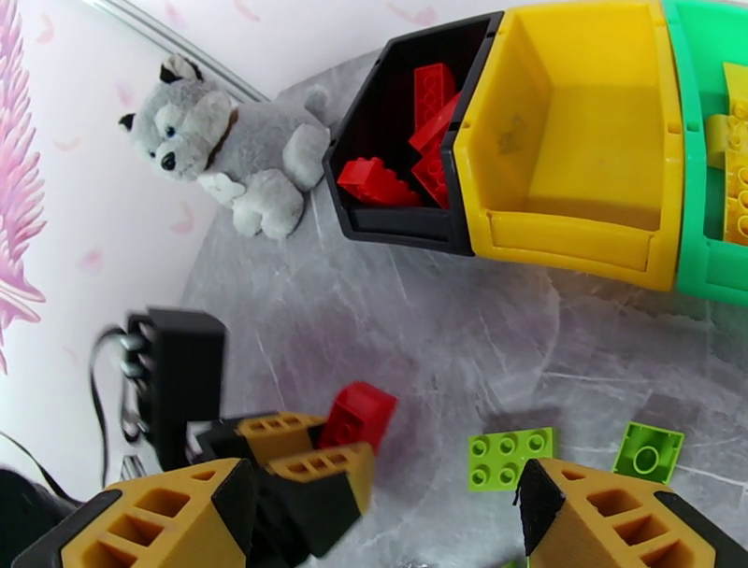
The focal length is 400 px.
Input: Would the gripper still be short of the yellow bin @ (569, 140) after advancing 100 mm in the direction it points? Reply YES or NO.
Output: YES
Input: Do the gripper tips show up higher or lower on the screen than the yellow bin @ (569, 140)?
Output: lower
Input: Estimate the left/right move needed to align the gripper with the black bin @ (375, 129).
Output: left: 10 mm
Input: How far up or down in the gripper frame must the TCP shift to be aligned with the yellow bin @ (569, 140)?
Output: up: 65 mm
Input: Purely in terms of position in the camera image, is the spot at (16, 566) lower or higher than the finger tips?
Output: lower
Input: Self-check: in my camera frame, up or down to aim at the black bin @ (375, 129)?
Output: up
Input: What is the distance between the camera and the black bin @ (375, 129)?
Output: 303 mm
